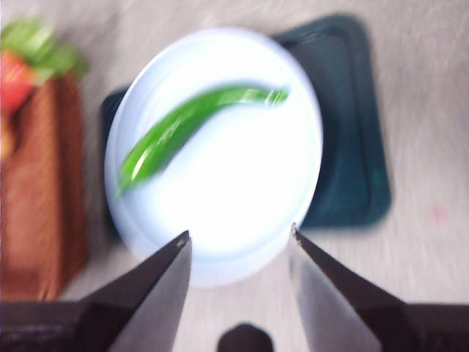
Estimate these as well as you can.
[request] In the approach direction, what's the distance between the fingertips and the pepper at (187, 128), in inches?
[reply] 6.1 in
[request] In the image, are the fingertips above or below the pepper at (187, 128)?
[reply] below
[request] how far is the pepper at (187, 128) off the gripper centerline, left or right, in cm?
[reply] left: 4.3 cm
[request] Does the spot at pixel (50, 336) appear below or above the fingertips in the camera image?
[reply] below
